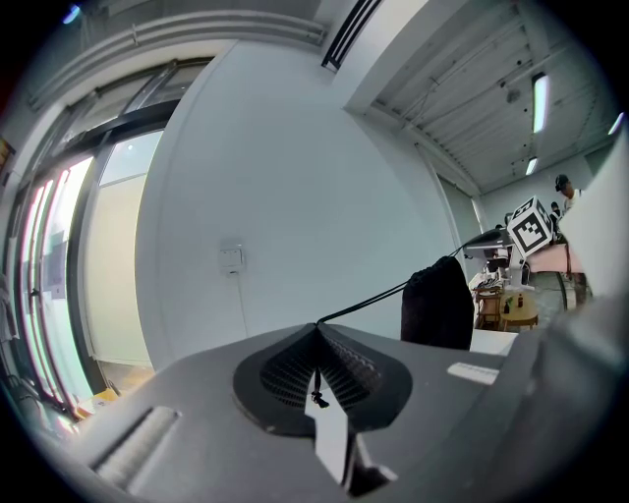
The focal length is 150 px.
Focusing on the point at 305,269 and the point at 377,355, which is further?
the point at 305,269

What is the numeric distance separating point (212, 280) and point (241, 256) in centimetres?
13.1

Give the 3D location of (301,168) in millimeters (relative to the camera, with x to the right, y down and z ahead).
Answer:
(-62, -392, 670)

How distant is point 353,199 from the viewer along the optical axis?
744 mm

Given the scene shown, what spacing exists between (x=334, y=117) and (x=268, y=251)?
3.623 ft

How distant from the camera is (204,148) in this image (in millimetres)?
512

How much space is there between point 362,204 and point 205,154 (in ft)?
2.661

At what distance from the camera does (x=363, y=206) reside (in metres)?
0.761

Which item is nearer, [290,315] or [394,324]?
[290,315]

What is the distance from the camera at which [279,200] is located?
0.597 metres

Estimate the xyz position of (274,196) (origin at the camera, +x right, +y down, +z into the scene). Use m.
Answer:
(-0.165, -0.217, 0.592)

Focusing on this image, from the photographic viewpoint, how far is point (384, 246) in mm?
759

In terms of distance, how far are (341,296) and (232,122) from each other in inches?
41.06

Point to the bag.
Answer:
[436,305]

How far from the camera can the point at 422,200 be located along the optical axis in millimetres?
1054

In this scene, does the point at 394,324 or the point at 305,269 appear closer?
the point at 305,269

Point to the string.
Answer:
[373, 301]

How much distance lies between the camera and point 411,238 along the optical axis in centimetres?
87.2

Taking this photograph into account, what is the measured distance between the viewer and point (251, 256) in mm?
514
